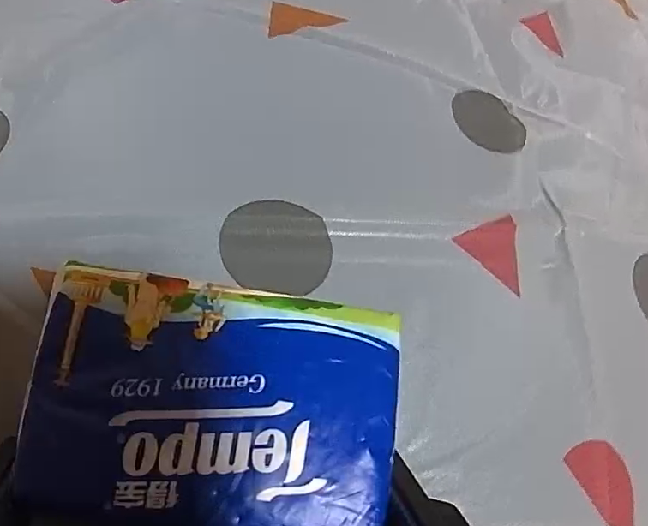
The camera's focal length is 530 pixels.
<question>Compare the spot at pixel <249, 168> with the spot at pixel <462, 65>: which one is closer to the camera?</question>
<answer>spot at pixel <249, 168></answer>
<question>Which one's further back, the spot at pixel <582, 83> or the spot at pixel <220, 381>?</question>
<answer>spot at pixel <582, 83></answer>
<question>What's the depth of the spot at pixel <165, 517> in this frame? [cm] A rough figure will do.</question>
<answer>8</answer>
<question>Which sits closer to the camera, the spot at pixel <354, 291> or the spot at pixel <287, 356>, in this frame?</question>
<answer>spot at pixel <287, 356></answer>
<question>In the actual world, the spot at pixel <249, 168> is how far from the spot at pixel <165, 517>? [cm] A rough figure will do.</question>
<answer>10</answer>
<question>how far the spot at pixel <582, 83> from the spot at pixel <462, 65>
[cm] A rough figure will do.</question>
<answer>7</answer>
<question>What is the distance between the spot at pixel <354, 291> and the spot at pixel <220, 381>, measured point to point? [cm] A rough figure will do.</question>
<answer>6</answer>
